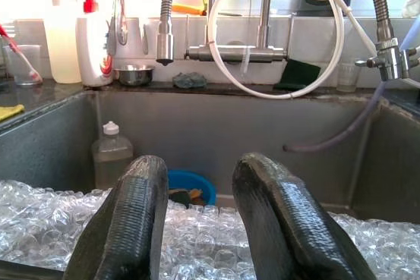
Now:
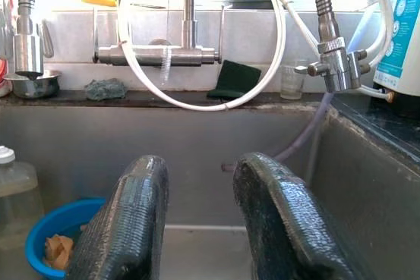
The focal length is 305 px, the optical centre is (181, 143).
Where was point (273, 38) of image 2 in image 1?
[332, 41]
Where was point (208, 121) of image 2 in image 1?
[275, 107]
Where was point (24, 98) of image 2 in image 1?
[127, 85]
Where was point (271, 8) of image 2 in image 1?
[331, 16]
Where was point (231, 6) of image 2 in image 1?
[296, 14]
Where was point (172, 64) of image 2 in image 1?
[250, 61]
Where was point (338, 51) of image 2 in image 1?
[392, 49]
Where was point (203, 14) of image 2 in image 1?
[273, 21]
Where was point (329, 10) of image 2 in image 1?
[386, 17]
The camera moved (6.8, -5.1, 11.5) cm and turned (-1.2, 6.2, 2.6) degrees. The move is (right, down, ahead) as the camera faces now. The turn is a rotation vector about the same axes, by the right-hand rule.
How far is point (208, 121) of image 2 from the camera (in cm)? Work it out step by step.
In image 1: (275, 107)
Lens distortion: small
With the camera's turn undone = (275, 107) rotated by (1.2, -6.2, -2.6) degrees = (238, 98)
Parallax in x = 238 - 208 = 30 px
Pixels from centre = 238 - 181 = 57 px
Depth = (focal length * move right - pixels from centre * move ahead) / parallax = (305 * 6.8 - 57 * 11.5) / 30 = (2074 - 655.5) / 30 = 1418.5 / 30 = 47.3 cm
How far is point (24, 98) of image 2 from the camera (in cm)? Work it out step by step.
In image 1: (127, 85)
Lens distortion: small
With the camera's turn undone = (127, 85) rotated by (1.2, -6.2, -2.6) degrees = (89, 80)
Parallax in x = 89 - 24 = 65 px
Pixels from centre = 89 - 181 = -92 px
Depth = (focal length * move right - pixels from centre * move ahead) / parallax = (305 * 6.8 - (-92) * 11.5) / 65 = (2074 - (-1058)) / 65 = 3132 / 65 = 48.2 cm
